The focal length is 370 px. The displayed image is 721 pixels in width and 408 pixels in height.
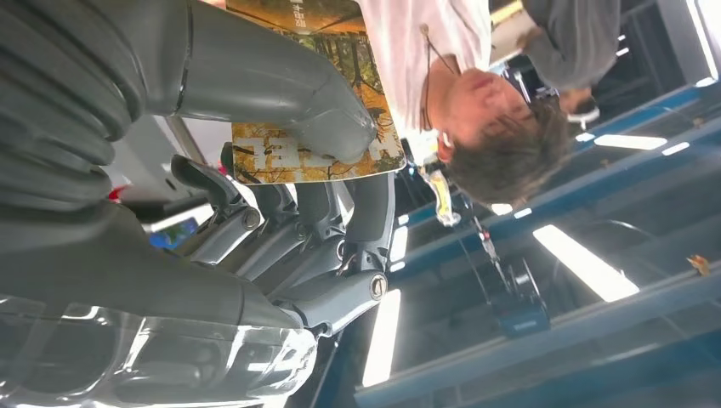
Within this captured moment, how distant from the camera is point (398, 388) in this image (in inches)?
86.86

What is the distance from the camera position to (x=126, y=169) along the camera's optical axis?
1.19 m

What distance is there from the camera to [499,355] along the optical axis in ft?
6.45

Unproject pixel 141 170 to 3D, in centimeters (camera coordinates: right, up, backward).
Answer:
(-71.5, 12.7, -119.5)

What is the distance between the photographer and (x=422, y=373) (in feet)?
7.05

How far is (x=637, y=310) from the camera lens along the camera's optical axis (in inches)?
67.84

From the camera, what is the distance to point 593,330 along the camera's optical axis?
1.79 meters

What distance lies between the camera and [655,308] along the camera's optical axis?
5.568ft

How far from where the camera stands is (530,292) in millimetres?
1840

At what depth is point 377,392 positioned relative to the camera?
7.410 feet
